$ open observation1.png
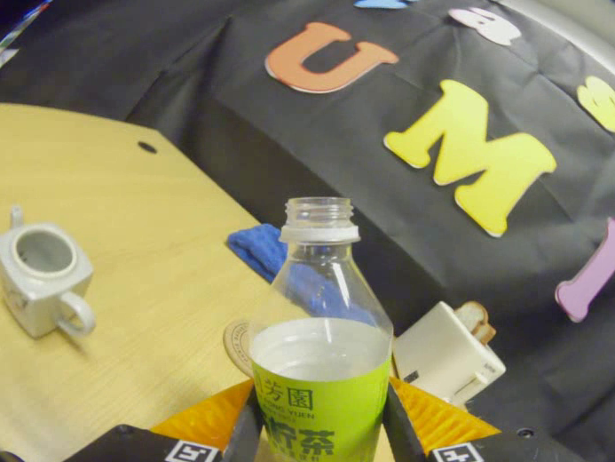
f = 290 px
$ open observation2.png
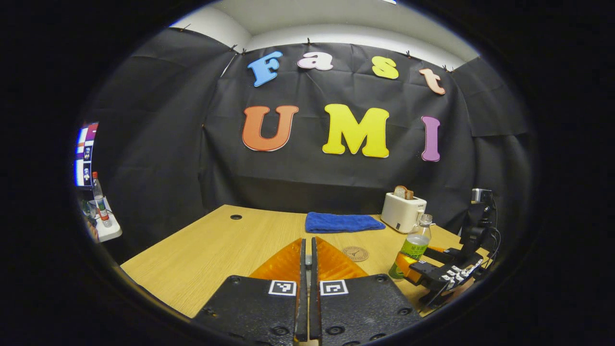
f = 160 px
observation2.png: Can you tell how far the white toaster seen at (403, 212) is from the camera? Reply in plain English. 50.5 cm or so.
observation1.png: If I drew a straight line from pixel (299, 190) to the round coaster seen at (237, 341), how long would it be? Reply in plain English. Around 41.6 cm.
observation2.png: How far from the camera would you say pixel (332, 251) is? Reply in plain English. About 11.2 cm from the camera.
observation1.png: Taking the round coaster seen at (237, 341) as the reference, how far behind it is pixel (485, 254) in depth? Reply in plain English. 24.5 cm, approximately.
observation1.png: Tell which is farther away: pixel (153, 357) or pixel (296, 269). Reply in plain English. Pixel (153, 357) is further away.
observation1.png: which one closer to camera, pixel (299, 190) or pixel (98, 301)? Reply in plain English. Looks like pixel (98, 301).
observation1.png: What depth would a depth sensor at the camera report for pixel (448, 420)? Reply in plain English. 7.5 cm or so.
